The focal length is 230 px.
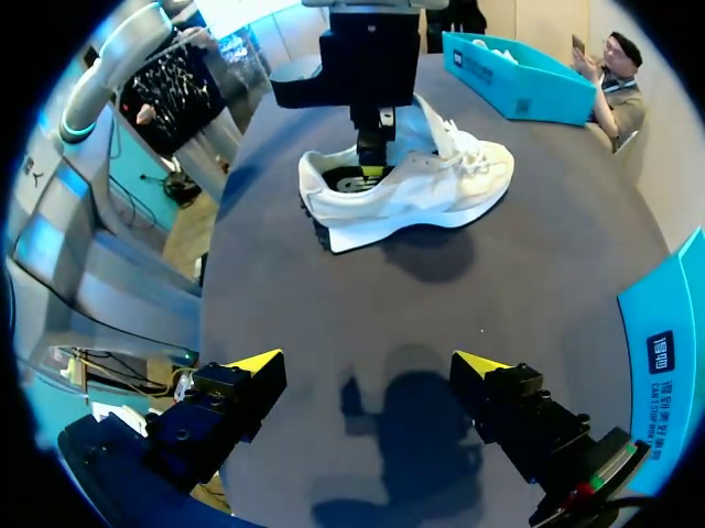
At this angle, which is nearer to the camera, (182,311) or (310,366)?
(310,366)

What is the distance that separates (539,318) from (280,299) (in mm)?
327

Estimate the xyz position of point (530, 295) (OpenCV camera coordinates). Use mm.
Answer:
(194, 30, 228)

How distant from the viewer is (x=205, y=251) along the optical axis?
4.771 feet

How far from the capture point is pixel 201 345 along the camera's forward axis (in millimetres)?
285

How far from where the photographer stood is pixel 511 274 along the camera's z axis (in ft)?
0.80

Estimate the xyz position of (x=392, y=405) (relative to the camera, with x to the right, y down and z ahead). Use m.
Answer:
(0.026, 0.143, 0.216)

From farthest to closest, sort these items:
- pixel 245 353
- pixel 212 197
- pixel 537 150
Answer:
pixel 212 197
pixel 537 150
pixel 245 353

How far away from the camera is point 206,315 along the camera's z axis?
30.5 cm

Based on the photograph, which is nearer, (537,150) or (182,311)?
(537,150)

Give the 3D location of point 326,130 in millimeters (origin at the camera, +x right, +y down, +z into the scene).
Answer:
(-90, -302, 427)

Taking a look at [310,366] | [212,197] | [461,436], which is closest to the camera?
[461,436]

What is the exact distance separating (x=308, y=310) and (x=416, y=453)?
212mm

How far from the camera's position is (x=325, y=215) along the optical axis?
9.40 inches

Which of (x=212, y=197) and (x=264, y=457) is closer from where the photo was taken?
(x=264, y=457)

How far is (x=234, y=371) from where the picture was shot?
2.97 inches

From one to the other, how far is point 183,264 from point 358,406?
1.99 m

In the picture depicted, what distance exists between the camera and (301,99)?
0.14 m

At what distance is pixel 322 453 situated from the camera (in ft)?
0.67

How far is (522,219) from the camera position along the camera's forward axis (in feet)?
0.87

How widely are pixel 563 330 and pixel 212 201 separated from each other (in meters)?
2.33

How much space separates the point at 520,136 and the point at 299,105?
0.42 metres

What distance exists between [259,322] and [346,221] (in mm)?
177
